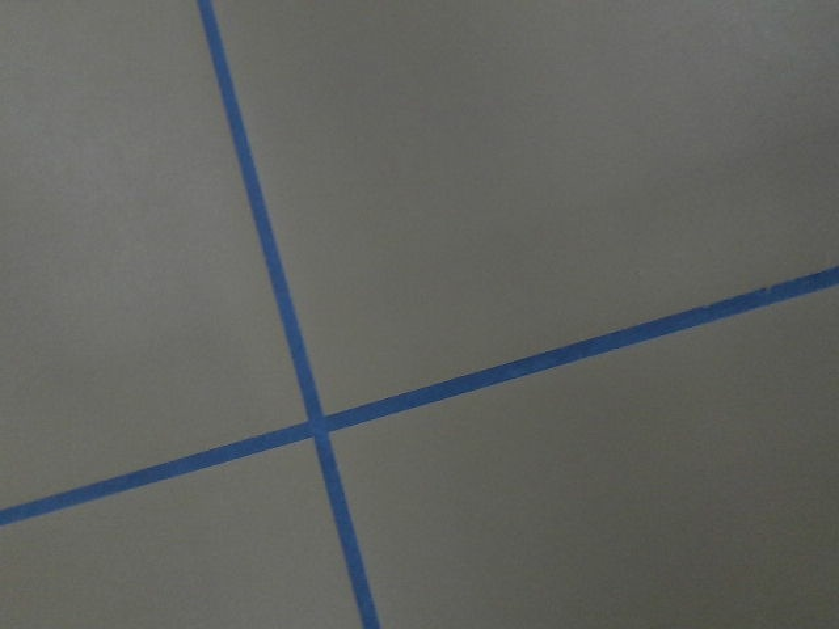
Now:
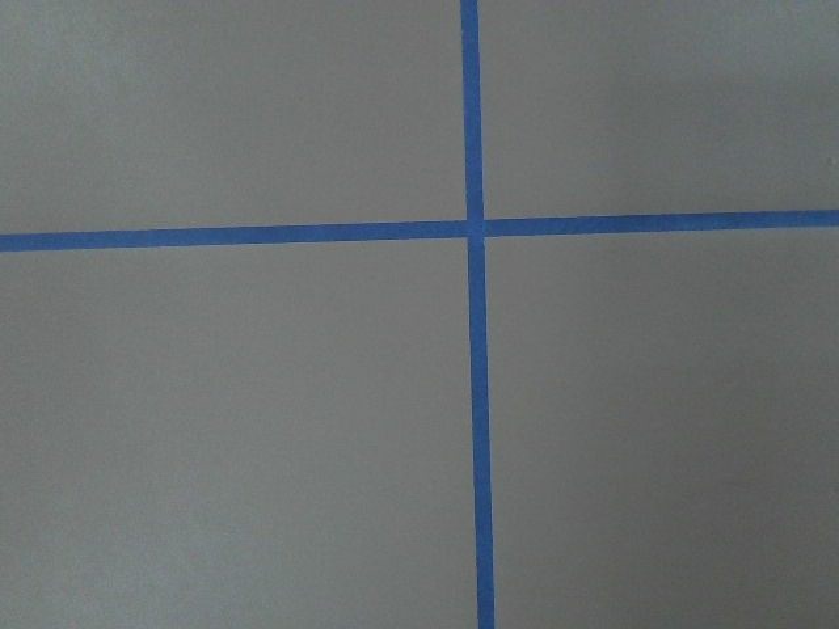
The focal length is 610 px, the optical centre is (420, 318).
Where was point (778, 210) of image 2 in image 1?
[601, 334]
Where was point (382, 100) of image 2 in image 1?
[211, 332]
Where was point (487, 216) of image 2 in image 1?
[327, 413]
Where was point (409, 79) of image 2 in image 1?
[231, 308]
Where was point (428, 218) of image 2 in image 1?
[273, 427]
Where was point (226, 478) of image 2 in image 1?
out of view
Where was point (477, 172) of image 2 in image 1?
[308, 374]
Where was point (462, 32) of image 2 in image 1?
[266, 255]
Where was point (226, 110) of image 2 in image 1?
[85, 377]
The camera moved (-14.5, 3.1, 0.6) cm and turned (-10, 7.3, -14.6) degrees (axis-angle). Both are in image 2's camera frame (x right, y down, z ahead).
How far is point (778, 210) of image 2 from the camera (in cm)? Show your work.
Same point in image 1: (601, 334)
Lens distortion: small
Corrected for the turn = (601, 334) rotated by (10, -7.3, 14.6) degrees = (524, 264)
Disparity in x = 524 - 778 = -254 px
Pixels from centre = 524 - 420 = 104 px
Depth = (focal length * move right - pixels from centre * move ahead) / disparity = (610 * (-14.5) - 104 * 0.6) / (-254) = (-8845 - 62.4) / (-254) = -8907.4 / (-254) = 35.1 cm
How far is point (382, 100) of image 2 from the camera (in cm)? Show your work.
Same point in image 1: (211, 332)
Lens distortion: small
Corrected for the turn = (211, 332) rotated by (10, -7.3, 14.6) degrees = (133, 156)
Disparity in x = 133 - 382 = -249 px
Pixels from centre = 133 - 420 = -287 px
Depth = (focal length * move right - pixels from centre * move ahead) / disparity = (610 * (-14.5) - (-287) * 0.6) / (-249) = (-8845 - (-172.2)) / (-249) = -8672.8 / (-249) = 34.8 cm
